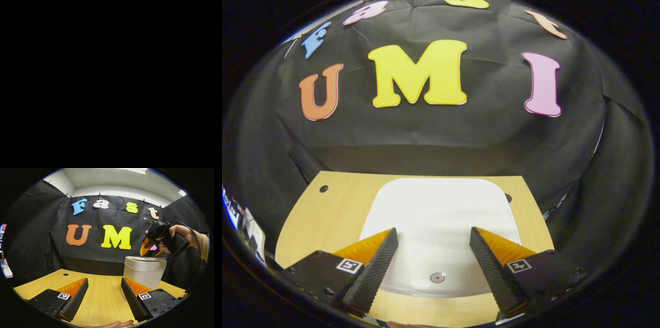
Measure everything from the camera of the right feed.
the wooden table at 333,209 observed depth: 18.6in.
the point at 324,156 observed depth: 24.0in.
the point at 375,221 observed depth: 7.2in.
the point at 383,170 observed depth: 26.6in.
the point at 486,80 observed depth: 16.1in.
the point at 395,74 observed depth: 15.9in.
